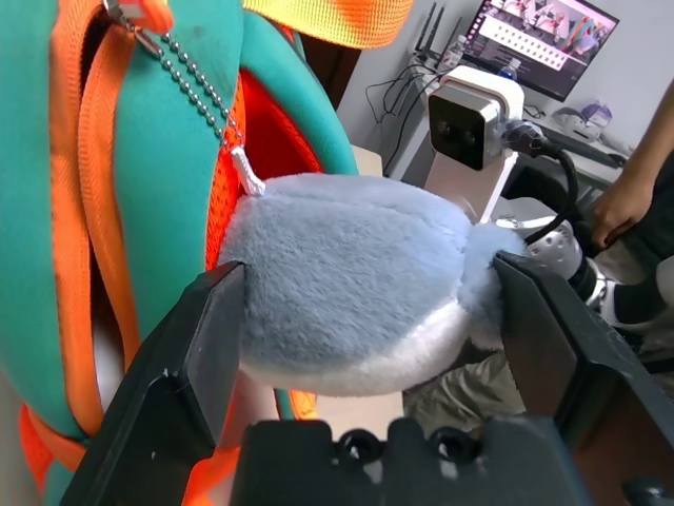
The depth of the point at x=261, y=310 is 12.3 centimeters.
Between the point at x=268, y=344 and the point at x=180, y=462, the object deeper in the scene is the point at x=268, y=344.
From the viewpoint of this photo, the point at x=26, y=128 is 11.5 centimeters away.
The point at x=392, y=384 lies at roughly 11.5 centimeters from the camera.
